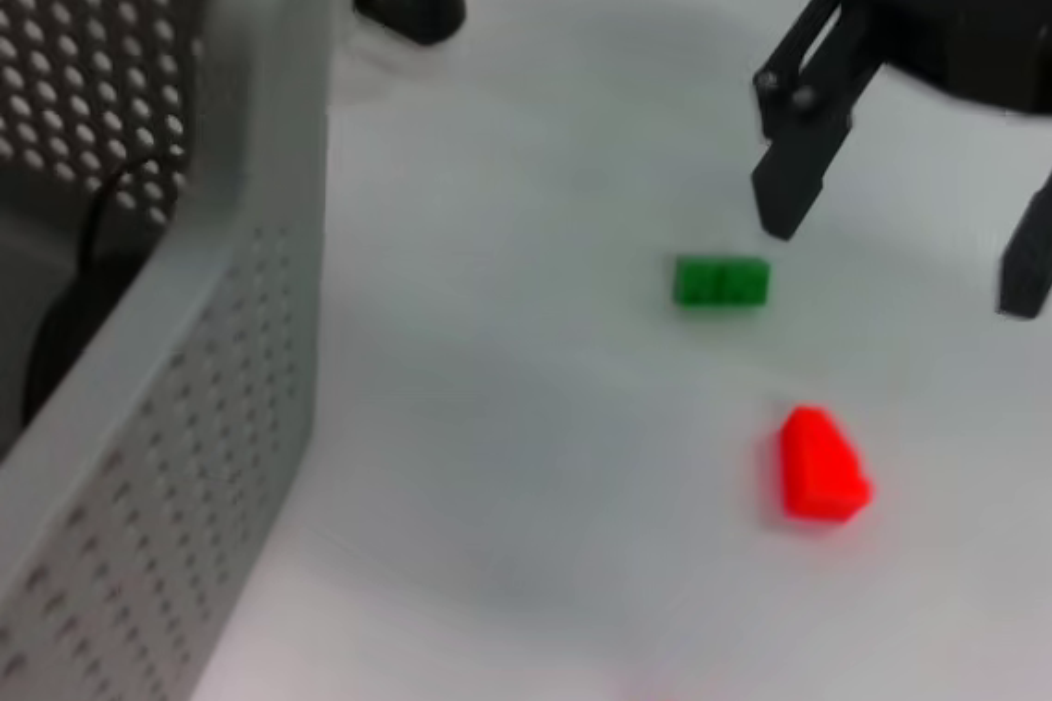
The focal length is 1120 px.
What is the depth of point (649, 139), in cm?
42.9
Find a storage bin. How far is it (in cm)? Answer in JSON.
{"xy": [167, 359], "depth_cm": 16.4}
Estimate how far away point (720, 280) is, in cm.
38.3
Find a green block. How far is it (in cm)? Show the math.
Position in the image: (720, 280)
Edges: (673, 282), (768, 282)
Size in pixels = 768 - 673 = 95 px
Real size ≈ 3.3 cm
Distance from the camera = focal length × real size / size in pixels = 1120 × 3.3 / 95 = 38.9 cm
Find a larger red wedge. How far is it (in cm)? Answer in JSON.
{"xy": [819, 463], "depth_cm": 34.0}
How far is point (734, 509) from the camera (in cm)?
34.3
